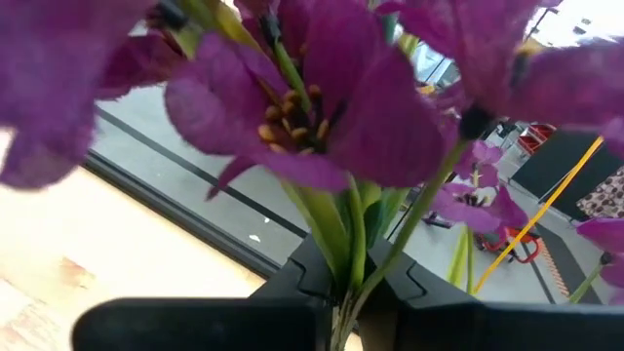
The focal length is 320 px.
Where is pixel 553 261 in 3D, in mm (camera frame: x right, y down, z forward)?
(2547, 896, 3313)

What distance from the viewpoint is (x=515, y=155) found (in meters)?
4.83

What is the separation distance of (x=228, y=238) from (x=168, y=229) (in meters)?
0.08

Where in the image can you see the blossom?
[312, 108]

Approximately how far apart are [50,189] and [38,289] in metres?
0.14

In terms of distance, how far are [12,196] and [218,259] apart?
244 mm

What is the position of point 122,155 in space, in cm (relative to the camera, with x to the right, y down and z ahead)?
(-103.3, -11.8, 169.4)

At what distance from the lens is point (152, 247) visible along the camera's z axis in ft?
1.27

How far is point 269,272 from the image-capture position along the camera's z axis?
42.3 cm

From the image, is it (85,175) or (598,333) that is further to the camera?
(85,175)

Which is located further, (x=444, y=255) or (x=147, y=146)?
(x=444, y=255)

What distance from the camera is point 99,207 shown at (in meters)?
0.40

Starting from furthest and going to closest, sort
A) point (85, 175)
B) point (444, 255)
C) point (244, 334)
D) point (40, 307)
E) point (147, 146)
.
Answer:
point (444, 255) → point (147, 146) → point (85, 175) → point (40, 307) → point (244, 334)

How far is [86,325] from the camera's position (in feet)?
0.12

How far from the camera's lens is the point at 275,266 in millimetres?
428

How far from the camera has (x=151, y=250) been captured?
0.38 meters

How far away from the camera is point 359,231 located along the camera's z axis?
8.2cm

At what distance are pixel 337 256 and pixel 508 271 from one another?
320.3 centimetres
